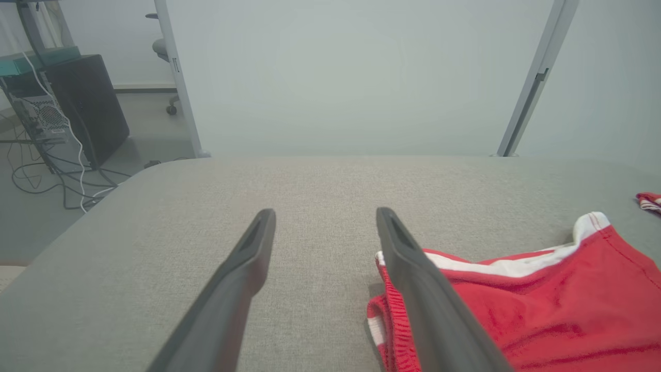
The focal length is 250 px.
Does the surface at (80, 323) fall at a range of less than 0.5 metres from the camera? yep
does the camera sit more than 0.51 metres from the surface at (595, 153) yep
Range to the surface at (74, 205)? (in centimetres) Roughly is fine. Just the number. 100
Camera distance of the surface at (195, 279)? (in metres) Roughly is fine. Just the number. 0.25
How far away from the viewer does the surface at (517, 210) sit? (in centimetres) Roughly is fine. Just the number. 33
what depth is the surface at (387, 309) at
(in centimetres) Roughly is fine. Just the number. 19
